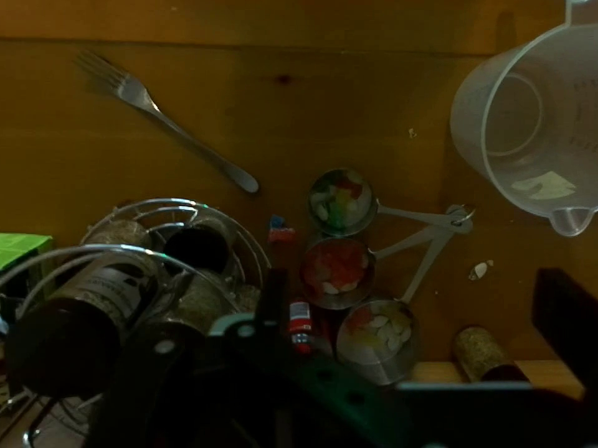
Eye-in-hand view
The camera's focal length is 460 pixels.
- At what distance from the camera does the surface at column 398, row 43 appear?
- Roughly 40.2 cm.
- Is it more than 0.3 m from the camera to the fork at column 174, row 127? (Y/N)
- Y
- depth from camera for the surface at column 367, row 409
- I'd say 8.0 cm.
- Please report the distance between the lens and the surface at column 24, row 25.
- It's roughly 40.2 cm from the lens.
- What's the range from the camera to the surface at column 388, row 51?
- Close to 40.4 cm.
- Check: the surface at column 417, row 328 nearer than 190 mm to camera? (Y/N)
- N
